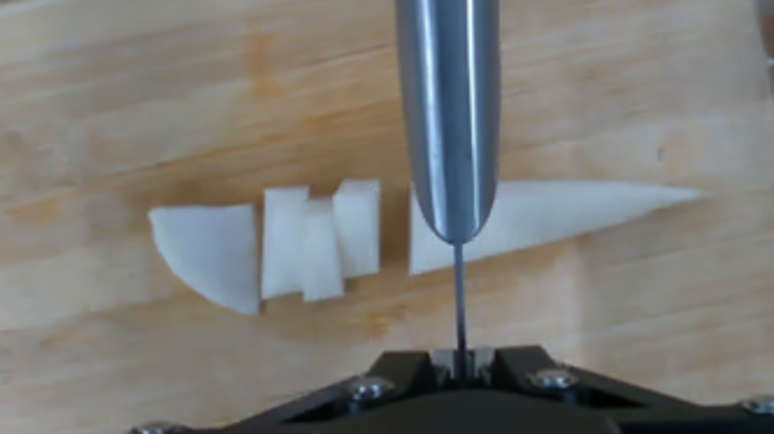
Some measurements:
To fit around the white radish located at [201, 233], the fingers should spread 3 centimeters.
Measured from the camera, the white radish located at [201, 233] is 32 centimeters away.
